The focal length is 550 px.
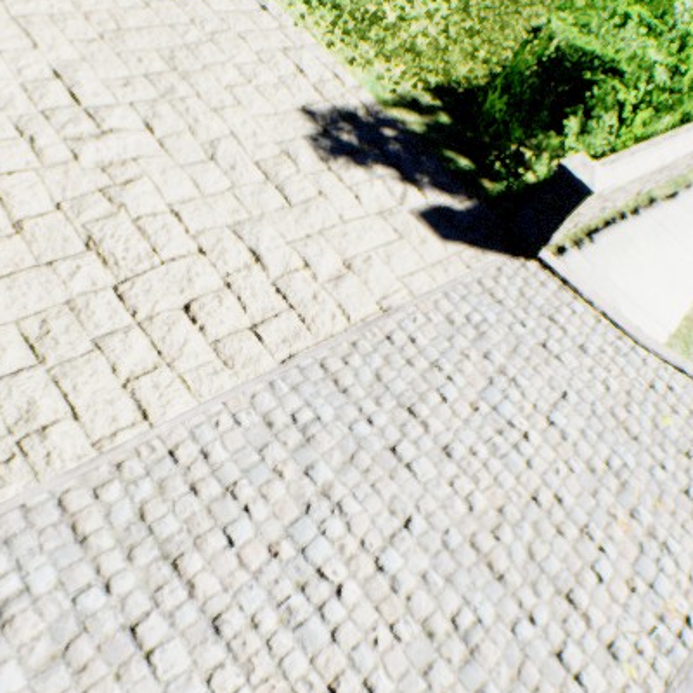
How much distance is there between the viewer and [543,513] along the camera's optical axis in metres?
4.27

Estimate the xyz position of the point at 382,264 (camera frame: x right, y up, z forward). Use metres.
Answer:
(0.30, 0.76, 5.31)

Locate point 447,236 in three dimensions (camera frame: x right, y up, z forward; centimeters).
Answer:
(100, 111, 594)

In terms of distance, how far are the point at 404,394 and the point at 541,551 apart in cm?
148

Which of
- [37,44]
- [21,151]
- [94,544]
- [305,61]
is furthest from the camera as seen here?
[305,61]

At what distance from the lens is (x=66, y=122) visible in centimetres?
482

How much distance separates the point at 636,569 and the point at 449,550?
1.59m

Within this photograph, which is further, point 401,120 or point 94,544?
point 401,120

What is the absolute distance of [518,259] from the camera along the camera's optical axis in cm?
617

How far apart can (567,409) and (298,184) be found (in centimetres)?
323

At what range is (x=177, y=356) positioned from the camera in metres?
3.90

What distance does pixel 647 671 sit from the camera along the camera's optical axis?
389cm

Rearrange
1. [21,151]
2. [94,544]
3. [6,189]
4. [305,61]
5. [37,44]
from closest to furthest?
[94,544] < [6,189] < [21,151] < [37,44] < [305,61]

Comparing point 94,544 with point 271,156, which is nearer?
point 94,544

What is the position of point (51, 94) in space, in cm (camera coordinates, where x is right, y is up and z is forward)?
(-274, 232, 495)

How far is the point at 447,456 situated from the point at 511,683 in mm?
1501

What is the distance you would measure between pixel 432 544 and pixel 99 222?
3.51m

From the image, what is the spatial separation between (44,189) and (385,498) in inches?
142

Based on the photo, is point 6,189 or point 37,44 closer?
point 6,189

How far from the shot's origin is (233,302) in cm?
438

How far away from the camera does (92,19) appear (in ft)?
19.1

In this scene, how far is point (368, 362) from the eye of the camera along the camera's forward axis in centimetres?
453

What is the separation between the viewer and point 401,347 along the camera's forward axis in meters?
4.77
